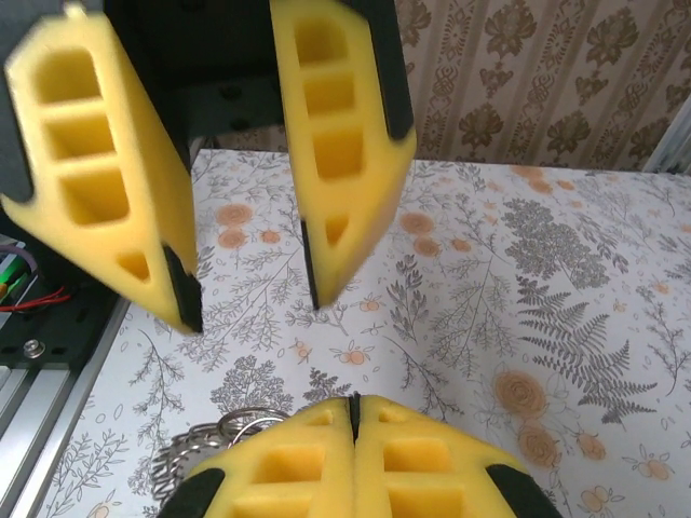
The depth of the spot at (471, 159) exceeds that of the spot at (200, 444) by 40.5cm.
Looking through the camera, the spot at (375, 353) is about 34.4cm away.
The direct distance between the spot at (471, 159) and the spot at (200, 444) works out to 57.4cm.
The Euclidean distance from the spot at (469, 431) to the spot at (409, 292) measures 13.6cm.
